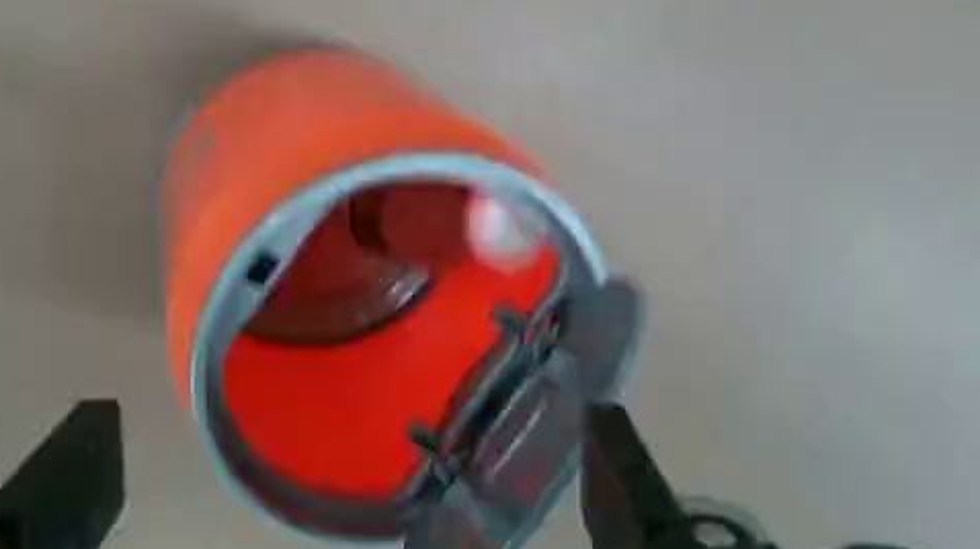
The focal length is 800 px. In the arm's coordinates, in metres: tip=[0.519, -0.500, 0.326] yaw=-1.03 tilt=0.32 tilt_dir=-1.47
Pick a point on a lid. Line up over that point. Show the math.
Lid: pixel (507, 453)
Going straight down, the gripper lands at: (285, 241)
Error right in the picture ≈ 0.062 m
Error up in the picture ≈ -0.066 m
Picture right, in the arm's axes = (cos(yaw), sin(yaw)) = (cos(-1.03), sin(-1.03)) = (0.515, -0.857)
Picture up, in the arm's axes = (-sin(yaw), cos(yaw)) = (0.857, 0.515)
Move = error right * picture right + error up * picture up = 0.062 * (0.515, -0.857) + (-0.066) * (0.857, 0.515) = (-0.025, -0.087) m
Target = tip + move = (0.519, -0.500) + (-0.025, -0.087) = (0.494, -0.587) m
Distance to move = sqrt((-0.025)^2 + (-0.087)^2) = 0.091 m
Already lined up (within 0.02 m)? 0.091 >= 0.02, so no
